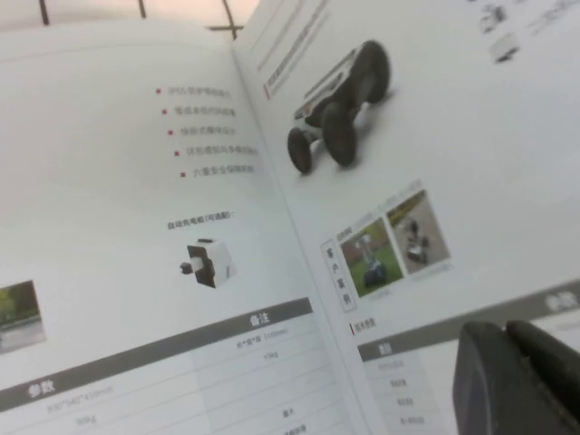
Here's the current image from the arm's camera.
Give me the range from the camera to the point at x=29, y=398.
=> about 20.7 cm
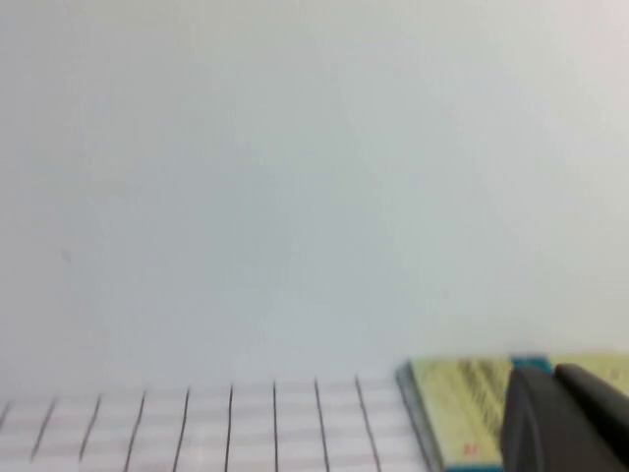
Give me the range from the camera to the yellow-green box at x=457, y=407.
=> about 62.0 cm
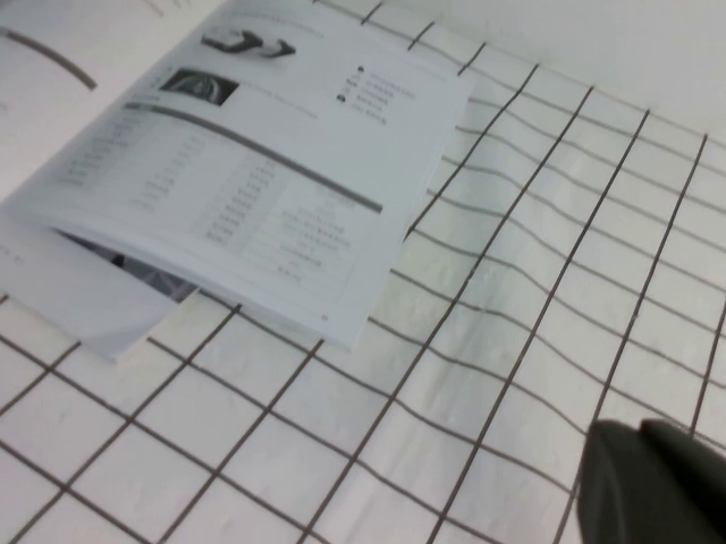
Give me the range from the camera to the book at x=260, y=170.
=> about 42.5 cm
